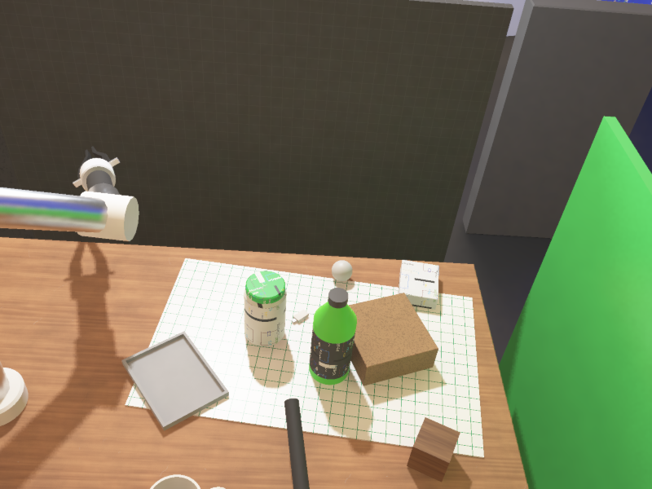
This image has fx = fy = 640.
**Tell which is farther away: the jar at [265, 308] or the ball at [341, 270].**
the ball

**How do the cube at [433, 449] and the spot at [108, 113] compare, which is closer to the camera?**
the cube at [433, 449]

**What's the front-to-back distance from the spot at [640, 418] to the box at [420, 284], relative to the camera? Answer in centimetres. Round it.**
approx. 28 cm

**Is the spot at [210, 66] more in the foreground than the spot at [363, 379]?**
nope

**How far back from the lens is the spot at [397, 341]? Answer in centimetres. Round it.**
approx. 105 cm

**The spot at [285, 395] is less than 65 cm from camera, true?**
nope

